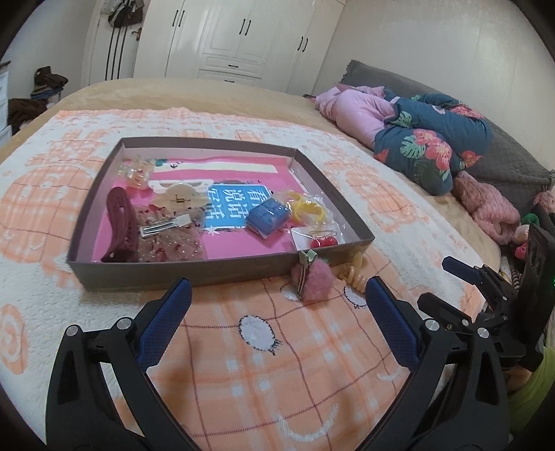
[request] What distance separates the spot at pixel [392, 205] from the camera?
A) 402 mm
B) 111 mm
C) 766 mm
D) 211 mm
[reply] A) 402 mm
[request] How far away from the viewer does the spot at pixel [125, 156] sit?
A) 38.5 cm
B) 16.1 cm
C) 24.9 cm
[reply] C) 24.9 cm
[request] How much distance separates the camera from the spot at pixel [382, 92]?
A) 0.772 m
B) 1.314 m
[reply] B) 1.314 m
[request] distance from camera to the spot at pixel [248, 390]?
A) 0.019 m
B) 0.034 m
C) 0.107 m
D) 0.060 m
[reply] C) 0.107 m
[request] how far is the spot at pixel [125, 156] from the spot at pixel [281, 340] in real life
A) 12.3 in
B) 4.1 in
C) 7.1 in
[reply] A) 12.3 in
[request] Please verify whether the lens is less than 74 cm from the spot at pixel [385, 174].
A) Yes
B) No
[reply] A) Yes
